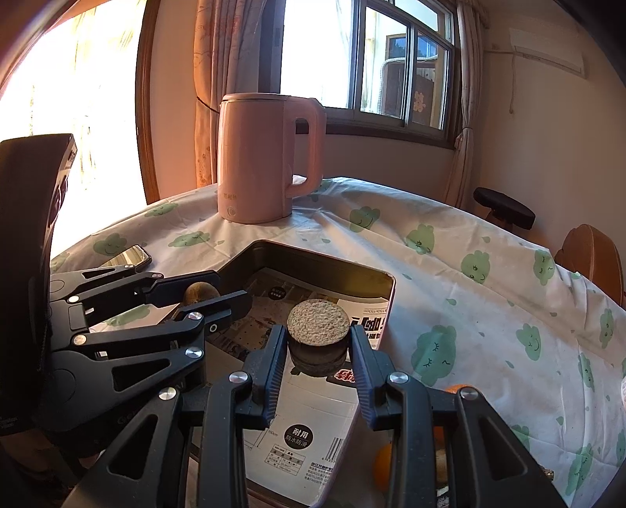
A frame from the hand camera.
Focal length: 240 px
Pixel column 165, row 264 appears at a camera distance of 27.7 cm.
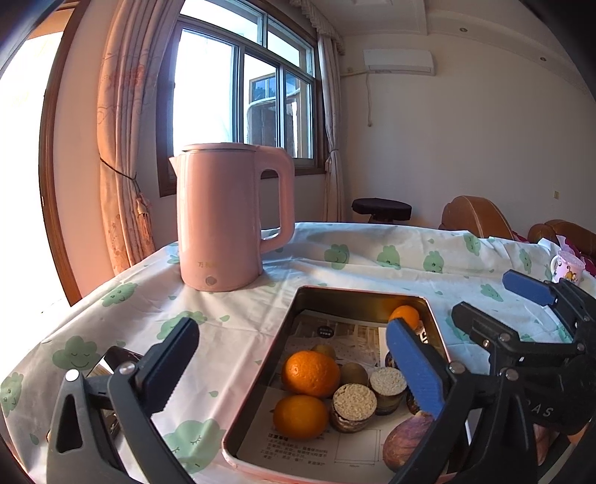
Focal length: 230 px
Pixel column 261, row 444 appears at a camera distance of 12.1 cm.
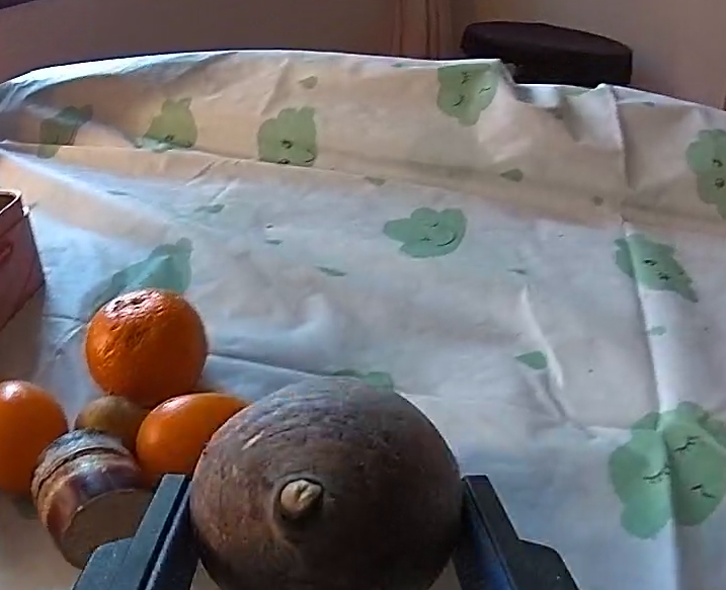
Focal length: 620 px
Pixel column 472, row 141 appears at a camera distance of 38.2 cm.
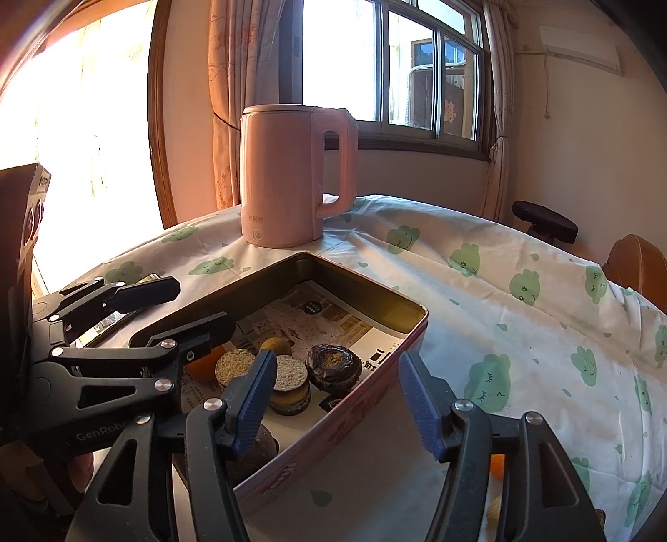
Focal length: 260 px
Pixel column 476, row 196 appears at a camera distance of 185.0 cm.
